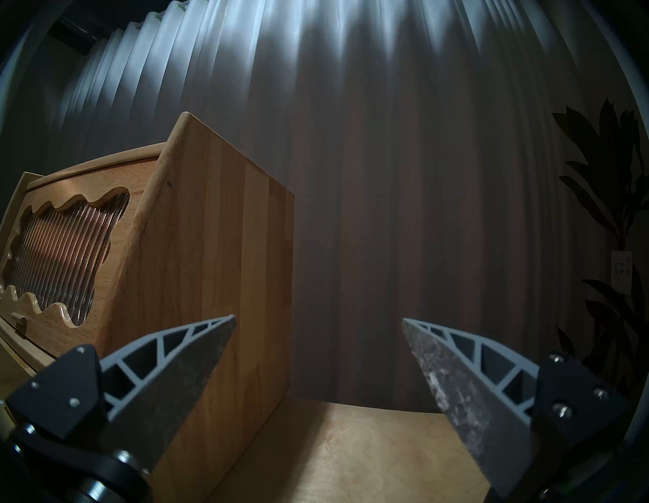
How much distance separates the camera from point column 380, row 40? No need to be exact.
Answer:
~103 centimetres
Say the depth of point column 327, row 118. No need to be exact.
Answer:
~104 centimetres
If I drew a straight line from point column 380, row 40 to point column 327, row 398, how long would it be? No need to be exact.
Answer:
~157 centimetres
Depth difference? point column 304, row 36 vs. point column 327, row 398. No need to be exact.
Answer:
~17 centimetres
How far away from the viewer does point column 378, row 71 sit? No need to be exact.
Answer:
~101 centimetres
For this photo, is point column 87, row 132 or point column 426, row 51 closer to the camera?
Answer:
point column 426, row 51
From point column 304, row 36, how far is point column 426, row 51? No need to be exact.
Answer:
~60 centimetres
